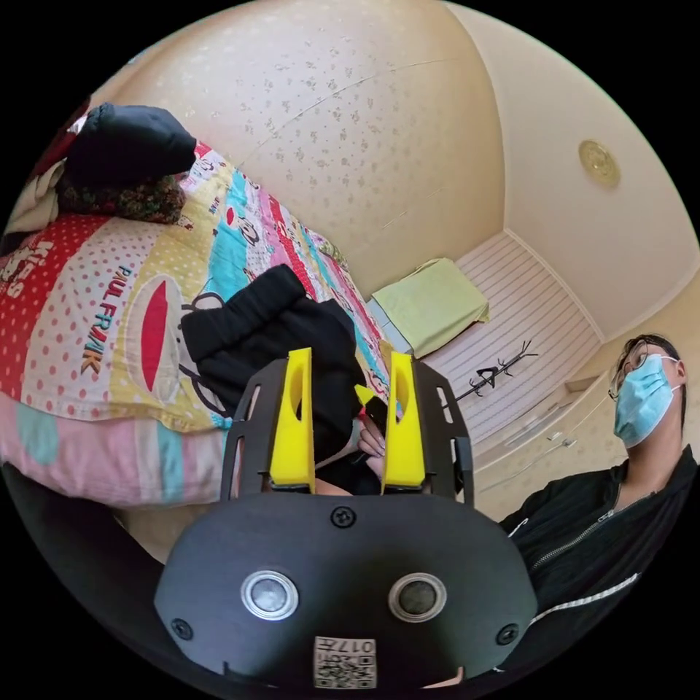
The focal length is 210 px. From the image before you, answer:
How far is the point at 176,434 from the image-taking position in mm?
173

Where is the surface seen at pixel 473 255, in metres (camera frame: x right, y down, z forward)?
(1.725, -1.454, 2.432)

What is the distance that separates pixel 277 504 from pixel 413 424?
5.8cm

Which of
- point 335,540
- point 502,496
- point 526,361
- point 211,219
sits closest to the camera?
point 335,540

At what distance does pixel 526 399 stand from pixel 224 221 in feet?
10.024

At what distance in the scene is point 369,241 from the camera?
6.215 ft

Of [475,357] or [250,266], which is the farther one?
[475,357]

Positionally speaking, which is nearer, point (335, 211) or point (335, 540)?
point (335, 540)

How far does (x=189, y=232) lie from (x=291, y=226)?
3.534 feet

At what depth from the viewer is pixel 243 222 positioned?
0.616 m

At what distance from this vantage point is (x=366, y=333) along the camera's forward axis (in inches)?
45.46

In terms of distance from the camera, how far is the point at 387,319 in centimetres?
244.7

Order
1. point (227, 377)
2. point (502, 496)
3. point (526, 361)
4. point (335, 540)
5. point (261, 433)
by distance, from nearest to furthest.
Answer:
point (335, 540) → point (261, 433) → point (227, 377) → point (502, 496) → point (526, 361)

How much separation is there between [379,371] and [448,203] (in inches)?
81.12

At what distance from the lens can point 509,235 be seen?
2.213 m

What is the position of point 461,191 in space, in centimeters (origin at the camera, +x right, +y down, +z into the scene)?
(116.7, -177.0, 157.9)

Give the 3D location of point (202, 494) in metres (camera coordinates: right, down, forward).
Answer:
(-0.186, 0.170, 0.182)

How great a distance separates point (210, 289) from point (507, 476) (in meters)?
1.800

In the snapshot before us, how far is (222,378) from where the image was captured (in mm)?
230

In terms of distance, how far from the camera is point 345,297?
1254 mm

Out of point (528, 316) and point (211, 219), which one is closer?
point (211, 219)

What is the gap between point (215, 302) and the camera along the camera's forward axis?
0.318 meters

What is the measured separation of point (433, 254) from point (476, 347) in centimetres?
129.7
